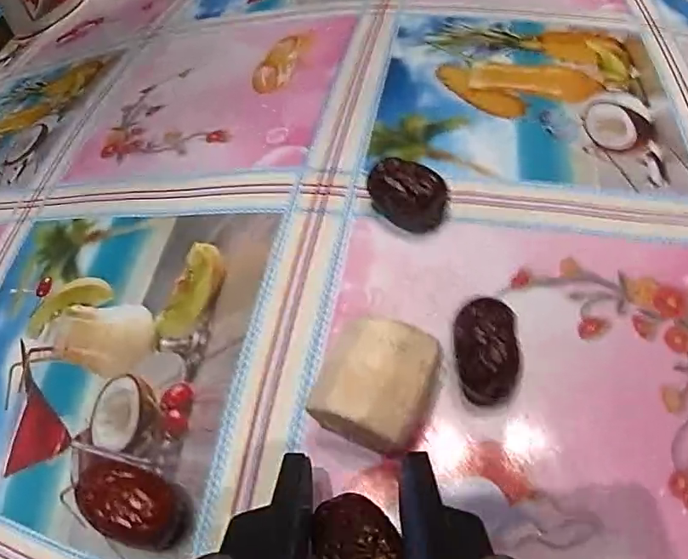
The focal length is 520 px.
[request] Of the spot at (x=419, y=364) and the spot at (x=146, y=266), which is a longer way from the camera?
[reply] spot at (x=146, y=266)
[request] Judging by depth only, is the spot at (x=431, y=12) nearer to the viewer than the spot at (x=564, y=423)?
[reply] No
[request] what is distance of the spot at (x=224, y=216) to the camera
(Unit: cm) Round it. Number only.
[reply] 18
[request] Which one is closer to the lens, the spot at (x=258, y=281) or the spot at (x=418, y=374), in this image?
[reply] spot at (x=418, y=374)
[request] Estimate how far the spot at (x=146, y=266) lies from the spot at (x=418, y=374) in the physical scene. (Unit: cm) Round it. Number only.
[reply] 11
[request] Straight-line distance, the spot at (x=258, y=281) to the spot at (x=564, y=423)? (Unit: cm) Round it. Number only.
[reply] 10
